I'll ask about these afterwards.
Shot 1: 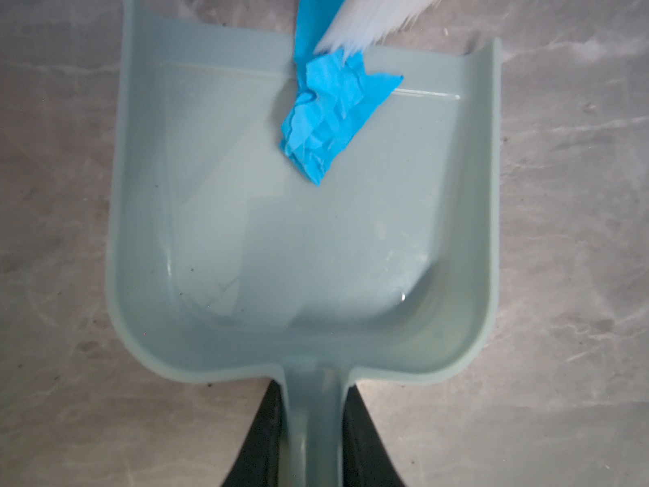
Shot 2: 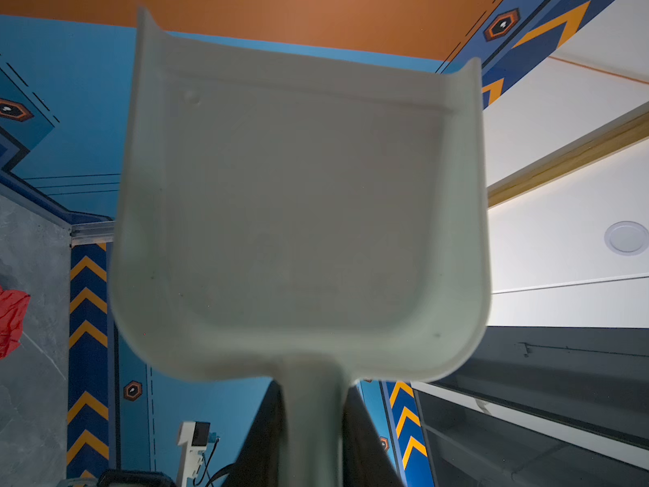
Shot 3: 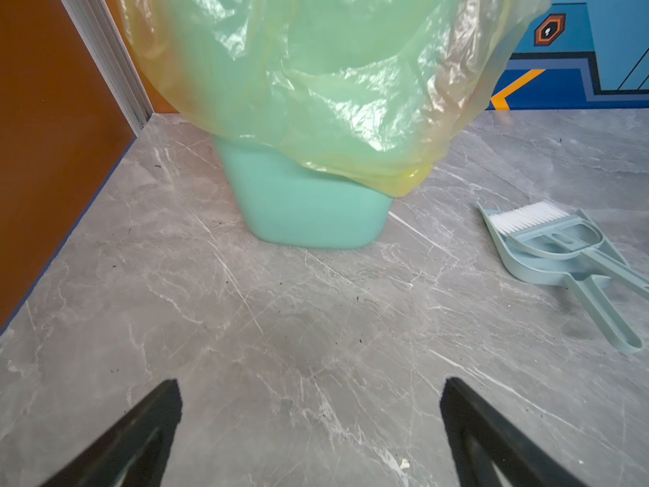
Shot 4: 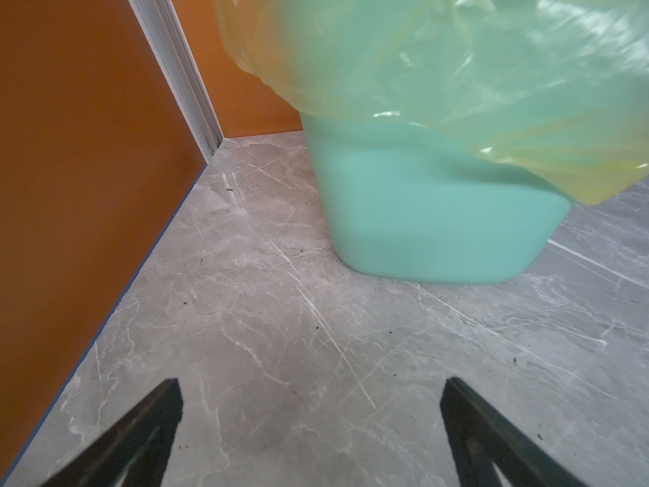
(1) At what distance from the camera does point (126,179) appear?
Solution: approx. 353 millimetres
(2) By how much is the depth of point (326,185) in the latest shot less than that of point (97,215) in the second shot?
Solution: 499 millimetres
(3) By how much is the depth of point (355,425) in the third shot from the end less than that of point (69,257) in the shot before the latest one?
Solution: 249 millimetres
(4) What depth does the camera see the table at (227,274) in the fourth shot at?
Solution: approx. 295 millimetres
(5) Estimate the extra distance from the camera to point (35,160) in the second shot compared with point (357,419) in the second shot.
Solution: approx. 378 millimetres
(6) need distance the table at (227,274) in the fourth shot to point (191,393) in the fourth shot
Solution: approx. 112 millimetres
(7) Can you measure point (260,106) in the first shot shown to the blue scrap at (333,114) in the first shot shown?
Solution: approx. 27 millimetres
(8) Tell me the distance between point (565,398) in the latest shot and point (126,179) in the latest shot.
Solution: approx. 487 millimetres
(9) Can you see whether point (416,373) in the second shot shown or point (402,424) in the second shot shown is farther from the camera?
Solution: point (402,424) in the second shot shown
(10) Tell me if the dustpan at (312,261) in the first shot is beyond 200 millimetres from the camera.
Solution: no
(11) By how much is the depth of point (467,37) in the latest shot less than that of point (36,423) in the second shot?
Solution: 402 millimetres
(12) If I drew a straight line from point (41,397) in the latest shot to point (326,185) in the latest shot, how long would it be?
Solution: approx. 309 millimetres
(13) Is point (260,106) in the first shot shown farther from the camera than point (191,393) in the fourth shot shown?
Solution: no
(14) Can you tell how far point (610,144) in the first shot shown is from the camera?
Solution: approx. 124 millimetres
